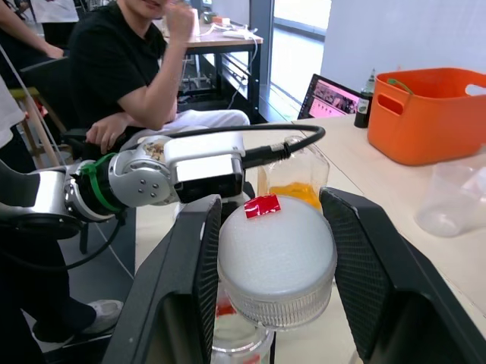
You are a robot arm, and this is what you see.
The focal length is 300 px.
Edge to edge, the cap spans 0.034 m.
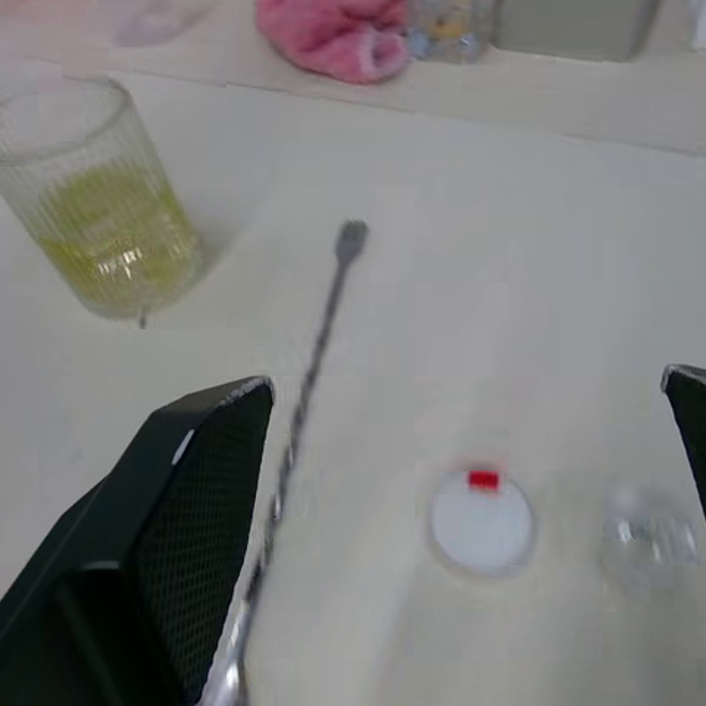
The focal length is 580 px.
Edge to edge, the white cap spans 0.039 m.
